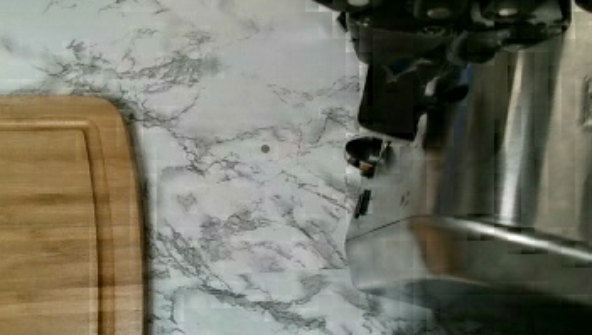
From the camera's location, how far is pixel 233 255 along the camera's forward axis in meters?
0.352

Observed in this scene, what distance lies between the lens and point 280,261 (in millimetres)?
353

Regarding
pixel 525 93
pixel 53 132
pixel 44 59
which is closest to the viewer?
pixel 525 93

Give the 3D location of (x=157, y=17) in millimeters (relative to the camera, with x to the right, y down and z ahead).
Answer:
(-100, -109, 385)

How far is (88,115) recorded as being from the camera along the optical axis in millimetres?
344

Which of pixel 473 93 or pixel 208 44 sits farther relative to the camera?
pixel 208 44

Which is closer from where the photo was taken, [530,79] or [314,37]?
[530,79]

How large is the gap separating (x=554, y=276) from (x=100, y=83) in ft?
1.021

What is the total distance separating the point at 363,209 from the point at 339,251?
6.7cm

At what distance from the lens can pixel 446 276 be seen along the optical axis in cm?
19.9

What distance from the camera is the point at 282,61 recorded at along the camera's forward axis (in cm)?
38.6

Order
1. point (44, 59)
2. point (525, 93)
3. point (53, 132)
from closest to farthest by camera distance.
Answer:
point (525, 93), point (53, 132), point (44, 59)

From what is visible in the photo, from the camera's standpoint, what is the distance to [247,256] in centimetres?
35.2

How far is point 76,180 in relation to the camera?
33.5 centimetres

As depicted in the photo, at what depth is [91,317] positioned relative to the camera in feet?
1.044

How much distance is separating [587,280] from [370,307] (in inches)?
7.29

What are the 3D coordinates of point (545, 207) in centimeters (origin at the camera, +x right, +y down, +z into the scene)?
(8.9, 1.4, 18.2)

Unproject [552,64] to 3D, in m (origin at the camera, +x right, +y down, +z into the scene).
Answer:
(0.097, -0.039, 0.193)

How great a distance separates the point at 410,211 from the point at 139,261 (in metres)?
0.188

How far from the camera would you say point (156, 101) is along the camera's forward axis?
0.371 metres

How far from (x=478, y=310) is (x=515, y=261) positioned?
0.131 m

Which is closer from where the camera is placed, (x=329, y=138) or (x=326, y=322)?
(x=326, y=322)

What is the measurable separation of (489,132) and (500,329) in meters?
0.214
